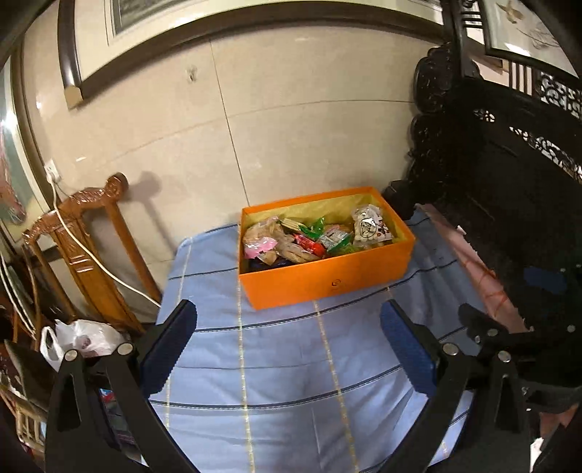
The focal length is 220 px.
Q1. The spot at pixel <383, 183> vs the spot at pixel <228, 303>, which is nearer the lens?
[a] the spot at pixel <228, 303>
[b] the spot at pixel <383, 183>
A1. a

Q2. How far back from the lens is the spot at pixel <326, 220>?
[a] 12.8 inches
[b] 22.0 inches
A2. b

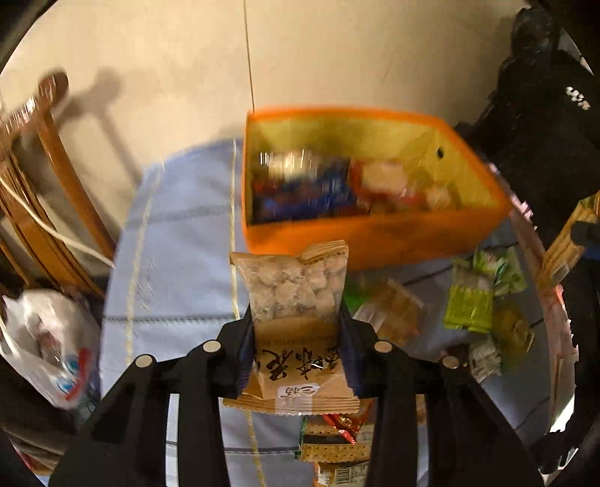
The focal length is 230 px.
Q3. The spot at pixel <195, 173> vs the spot at pixel <338, 263>, which is nearer the lens?
[a] the spot at pixel <195, 173>
[b] the spot at pixel <338, 263>
A3. b

Q4. How far back from the lens is the spot at pixel <155, 306>?
[a] 6.6 inches
[b] 9.9 inches
A4. b

